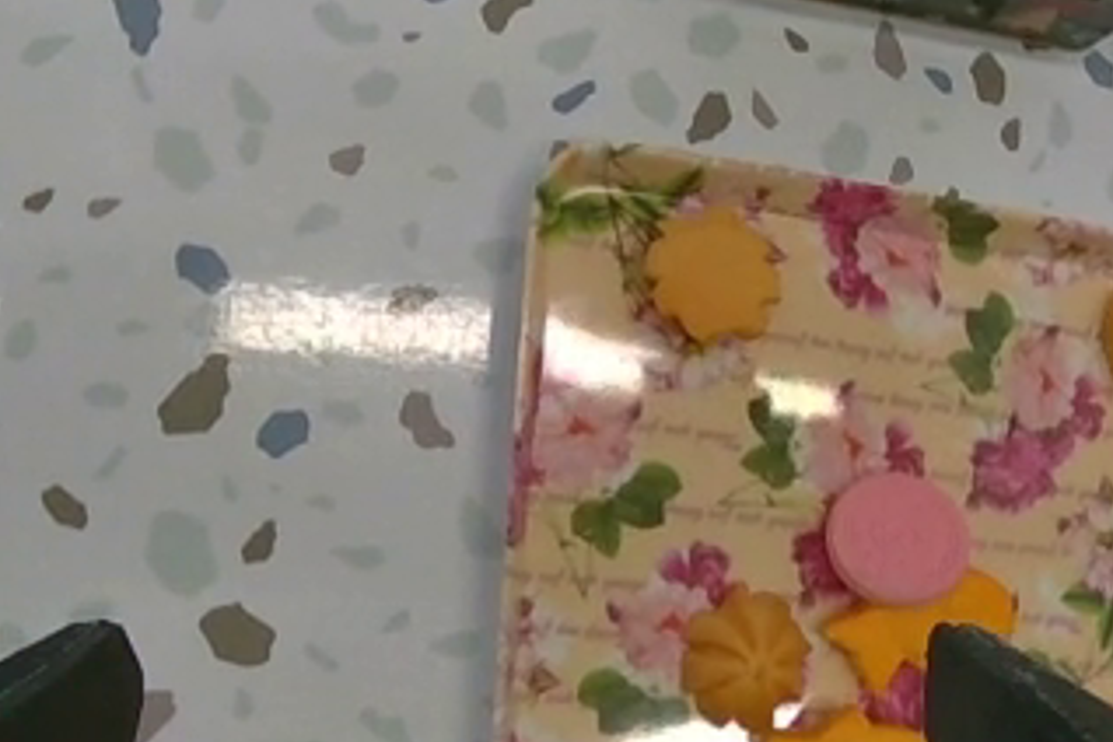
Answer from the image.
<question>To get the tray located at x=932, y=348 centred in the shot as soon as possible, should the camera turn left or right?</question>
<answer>Right.</answer>
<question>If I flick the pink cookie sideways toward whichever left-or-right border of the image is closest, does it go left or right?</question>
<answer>Right.</answer>
